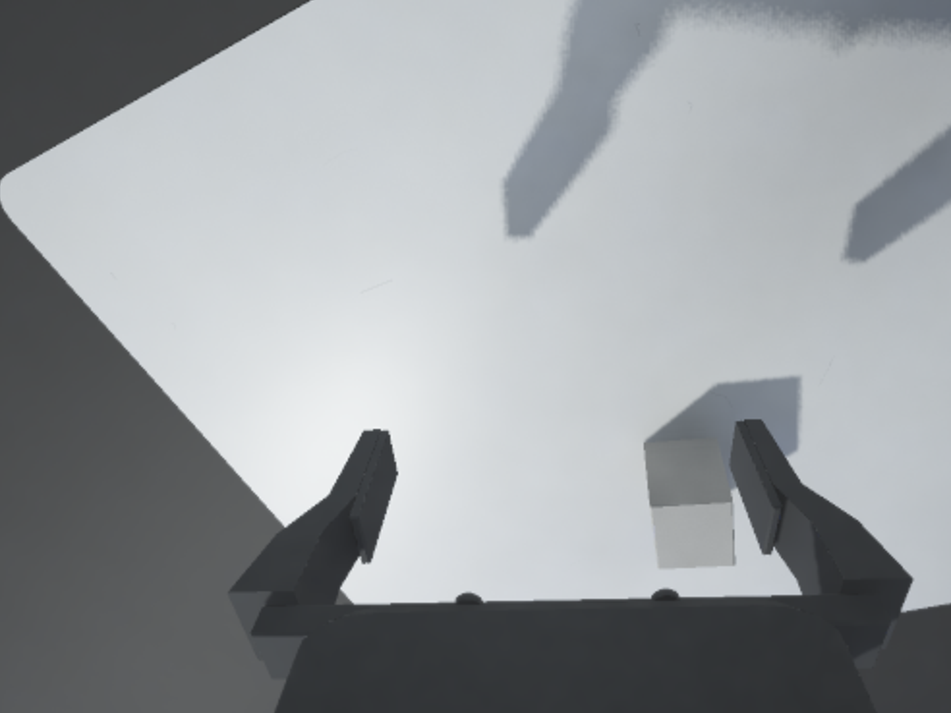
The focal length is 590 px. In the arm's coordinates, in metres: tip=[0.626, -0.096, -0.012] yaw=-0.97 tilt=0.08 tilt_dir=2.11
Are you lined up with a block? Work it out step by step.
Block: at (689, 503)
Spot straight below the gripper: (569, 352)
Gap right in the picture: about 0.037 m
Gap up in the picture: about -0.036 m
Picture right, in the arm's axes = (cos(yaw), sin(yaw)) = (cos(-0.97), sin(-0.97)) = (0.565, -0.825)
Picture up, in the arm's axes = (-sin(yaw), cos(yaw)) = (0.825, 0.565)
Move = gap right * picture right + gap up * picture up = 0.037 * (0.565, -0.825) + (-0.036) * (0.825, 0.565) = (-0.009, -0.051) m
Goal = tip + move = (0.626, -0.096) + (-0.009, -0.051) = (0.617, -0.147) m
Length of the move = sqrt((-0.009)^2 + (-0.051)^2) = 0.052 m
Lined up (within 0.02 m)? 0.052 >= 0.02, so no
